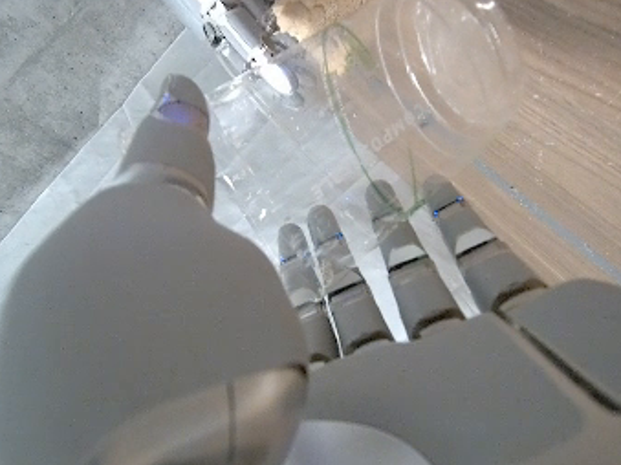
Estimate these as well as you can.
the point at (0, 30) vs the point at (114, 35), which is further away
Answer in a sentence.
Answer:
In terms of distance to the camera, between the point at (0, 30) and the point at (114, 35) the larger belongs to the point at (114, 35).
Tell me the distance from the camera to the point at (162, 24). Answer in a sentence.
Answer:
From the viewpoint of this photo, the point at (162, 24) is 102.0 cm away.
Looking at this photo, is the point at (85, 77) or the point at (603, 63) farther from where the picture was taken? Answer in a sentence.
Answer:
Of the two, the point at (85, 77) and the point at (603, 63), the farther is the point at (85, 77).
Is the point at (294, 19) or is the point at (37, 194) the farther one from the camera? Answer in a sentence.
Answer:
Between the point at (294, 19) and the point at (37, 194), the more distant from the lens is the point at (37, 194).
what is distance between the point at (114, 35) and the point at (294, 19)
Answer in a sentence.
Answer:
In the real scene, the point at (114, 35) and the point at (294, 19) are separated by 86.3 cm, point to point.
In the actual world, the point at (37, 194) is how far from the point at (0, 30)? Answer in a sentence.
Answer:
The estimated distance from the point at (0, 30) to the point at (37, 194) is 40.3 cm.
